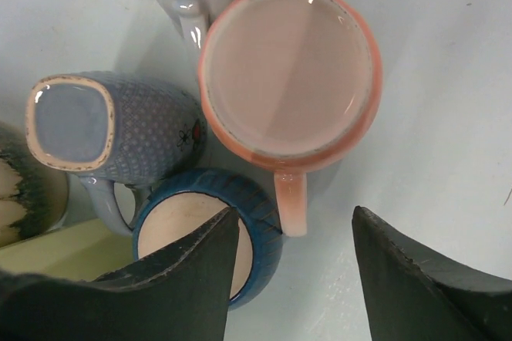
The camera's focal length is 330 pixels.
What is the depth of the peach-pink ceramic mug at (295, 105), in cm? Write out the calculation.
Real span ≈ 7.7 cm
Edge pixels: (202, 50), (357, 142)
Apparent span = √((357 − 202)² + (142 − 50)²) = 180 px
Distance from the camera = focal length × real span / apparent span = 330 × 7.7 / 180 = 14.1 cm
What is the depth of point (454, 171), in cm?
22.3
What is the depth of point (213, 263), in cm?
10.3
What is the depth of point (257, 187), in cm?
19.2
